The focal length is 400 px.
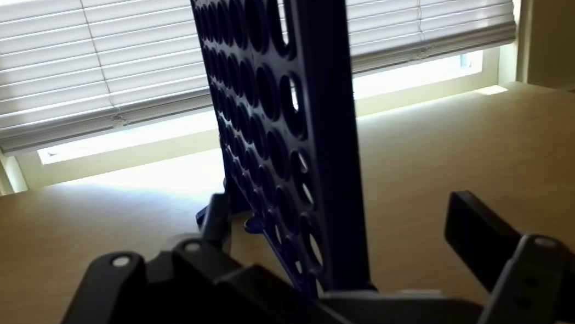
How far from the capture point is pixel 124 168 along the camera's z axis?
0.69 meters

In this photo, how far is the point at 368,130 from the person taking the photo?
63.0 cm

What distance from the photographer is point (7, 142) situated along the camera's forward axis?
617 mm

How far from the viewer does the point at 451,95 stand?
0.80 meters

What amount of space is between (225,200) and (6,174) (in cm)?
64.9

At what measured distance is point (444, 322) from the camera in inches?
3.55

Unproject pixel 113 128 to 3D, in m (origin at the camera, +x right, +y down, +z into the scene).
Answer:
(-0.284, -0.054, 0.639)

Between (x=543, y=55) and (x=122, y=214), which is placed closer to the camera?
(x=122, y=214)

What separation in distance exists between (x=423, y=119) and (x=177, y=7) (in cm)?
42.0

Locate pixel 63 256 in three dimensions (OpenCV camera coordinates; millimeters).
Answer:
(-235, 100, 413)

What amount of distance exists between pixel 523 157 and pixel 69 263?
49.7 centimetres

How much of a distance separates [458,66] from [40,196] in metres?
0.78

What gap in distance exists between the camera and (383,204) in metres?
0.41

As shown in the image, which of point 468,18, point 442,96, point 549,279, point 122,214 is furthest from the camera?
point 442,96

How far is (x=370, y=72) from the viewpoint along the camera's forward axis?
716mm

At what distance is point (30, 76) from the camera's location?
592mm

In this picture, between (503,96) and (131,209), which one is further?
(503,96)

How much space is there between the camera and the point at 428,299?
0.10m

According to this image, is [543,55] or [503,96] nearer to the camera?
[503,96]

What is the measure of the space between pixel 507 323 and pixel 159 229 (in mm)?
405

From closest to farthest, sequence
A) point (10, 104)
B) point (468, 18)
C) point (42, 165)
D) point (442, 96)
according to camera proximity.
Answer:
point (10, 104) < point (42, 165) < point (468, 18) < point (442, 96)

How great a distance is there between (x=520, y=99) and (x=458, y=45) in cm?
14.8

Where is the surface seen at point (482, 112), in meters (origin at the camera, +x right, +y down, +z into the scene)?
(0.293, -0.074, 0.622)
